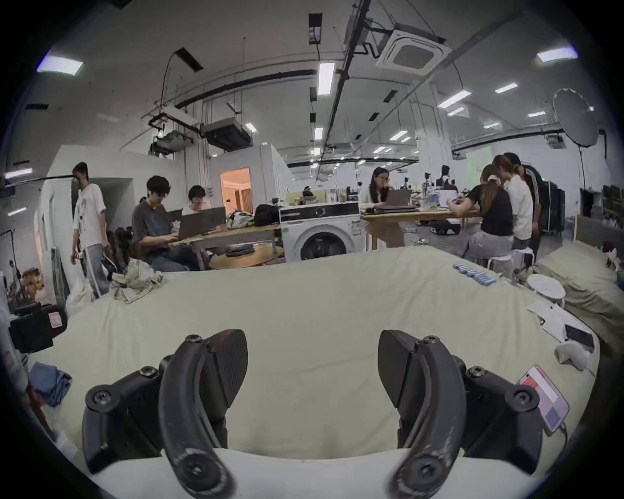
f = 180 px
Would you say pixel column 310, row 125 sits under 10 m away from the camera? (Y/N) Y.
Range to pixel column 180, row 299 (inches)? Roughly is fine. 24 in or so.
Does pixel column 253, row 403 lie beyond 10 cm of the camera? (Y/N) Y.
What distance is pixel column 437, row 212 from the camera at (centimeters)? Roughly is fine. Roughly 125 cm.
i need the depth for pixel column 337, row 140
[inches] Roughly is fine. It's about 286 in away.
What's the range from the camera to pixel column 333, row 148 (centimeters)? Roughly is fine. I'd say 734 cm.
